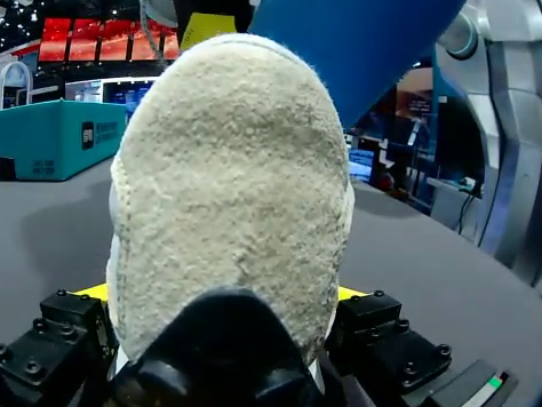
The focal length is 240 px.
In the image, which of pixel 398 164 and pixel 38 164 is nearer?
pixel 38 164

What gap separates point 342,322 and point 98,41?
20.051 feet

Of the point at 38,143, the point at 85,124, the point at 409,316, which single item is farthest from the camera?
the point at 85,124

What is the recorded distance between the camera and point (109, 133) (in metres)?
0.475

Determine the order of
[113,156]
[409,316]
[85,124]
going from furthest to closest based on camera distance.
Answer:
[113,156]
[85,124]
[409,316]

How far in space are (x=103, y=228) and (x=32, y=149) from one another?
270 mm

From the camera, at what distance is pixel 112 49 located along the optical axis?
11.896ft

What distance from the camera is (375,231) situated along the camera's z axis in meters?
0.271

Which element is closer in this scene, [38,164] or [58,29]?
[38,164]

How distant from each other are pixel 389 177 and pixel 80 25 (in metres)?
6.906

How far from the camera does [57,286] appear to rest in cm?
10.6

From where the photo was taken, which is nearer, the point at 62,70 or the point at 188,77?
the point at 188,77

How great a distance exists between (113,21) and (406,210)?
6134mm

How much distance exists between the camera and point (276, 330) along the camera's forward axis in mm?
51

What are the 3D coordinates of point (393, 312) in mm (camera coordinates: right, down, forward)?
(45, 38, 72)

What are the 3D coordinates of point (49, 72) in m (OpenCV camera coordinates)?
(-4.831, -3.003, 3.084)

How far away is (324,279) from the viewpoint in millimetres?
59

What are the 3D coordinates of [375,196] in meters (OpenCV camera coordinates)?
(0.201, -0.013, 0.432)

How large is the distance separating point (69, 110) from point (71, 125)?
29mm

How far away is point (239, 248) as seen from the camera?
0.170 ft

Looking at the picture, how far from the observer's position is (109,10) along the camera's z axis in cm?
312.9

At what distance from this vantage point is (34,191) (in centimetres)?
23.3

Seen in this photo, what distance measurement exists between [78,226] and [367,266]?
0.896ft
